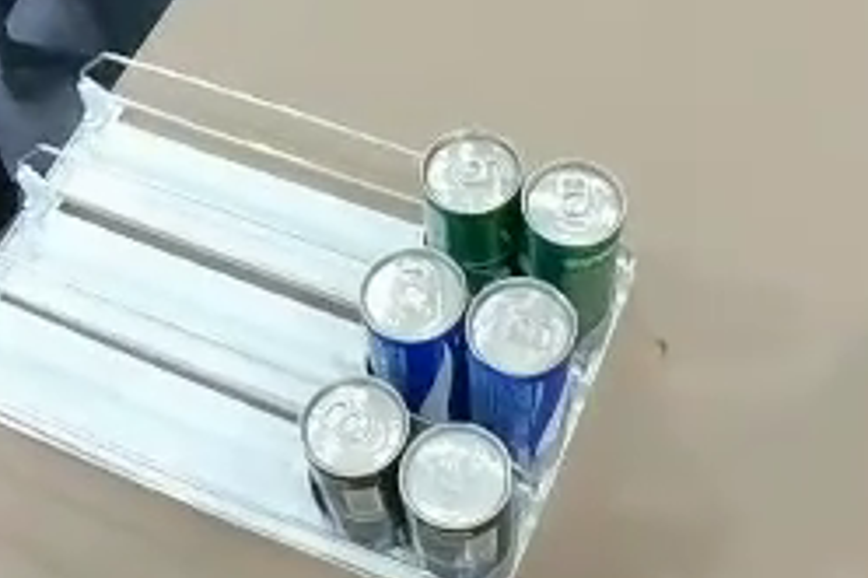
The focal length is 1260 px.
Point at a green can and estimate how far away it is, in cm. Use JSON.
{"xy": [579, 204], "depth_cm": 61.7}
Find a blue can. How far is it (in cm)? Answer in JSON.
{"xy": [414, 292], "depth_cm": 59.5}
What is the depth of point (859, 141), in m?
0.81
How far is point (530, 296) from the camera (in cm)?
59.3
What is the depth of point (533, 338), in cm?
58.2
